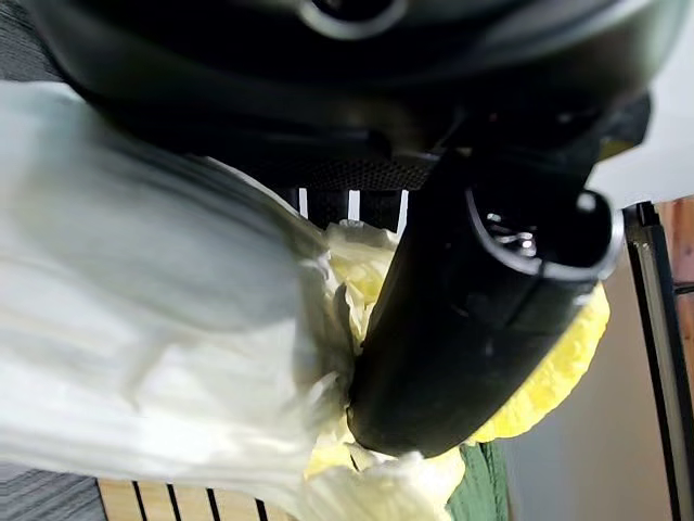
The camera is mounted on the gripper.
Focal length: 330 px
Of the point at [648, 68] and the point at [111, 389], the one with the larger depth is the point at [111, 389].
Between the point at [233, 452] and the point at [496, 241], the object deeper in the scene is the point at [233, 452].
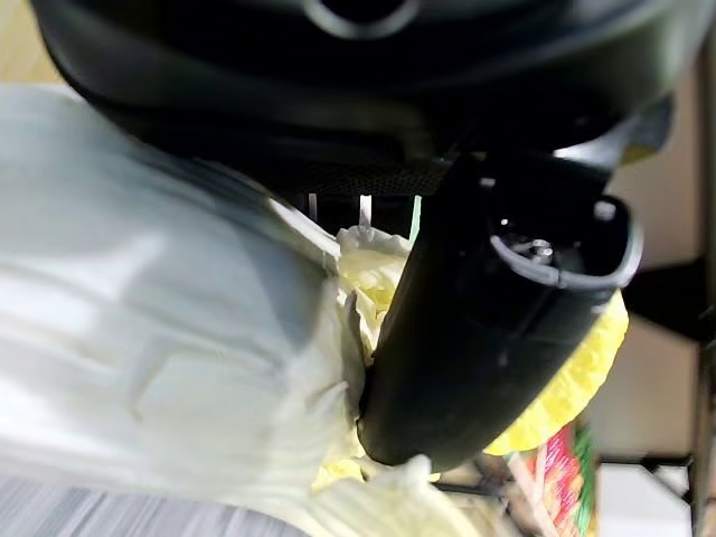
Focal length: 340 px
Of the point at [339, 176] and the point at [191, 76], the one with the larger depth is the point at [339, 176].
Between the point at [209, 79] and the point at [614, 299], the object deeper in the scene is the point at [614, 299].
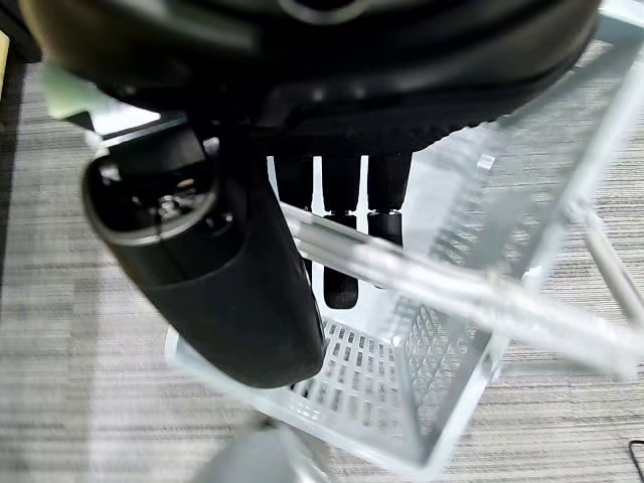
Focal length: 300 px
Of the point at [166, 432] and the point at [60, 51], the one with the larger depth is the point at [166, 432].
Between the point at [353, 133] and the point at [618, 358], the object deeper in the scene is the point at [618, 358].
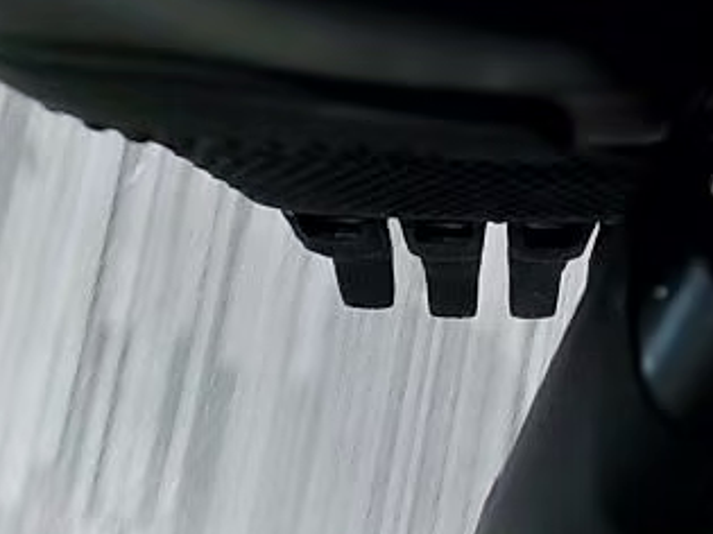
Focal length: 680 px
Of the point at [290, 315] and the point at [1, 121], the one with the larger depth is the point at [1, 121].
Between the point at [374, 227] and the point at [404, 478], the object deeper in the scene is the point at [404, 478].
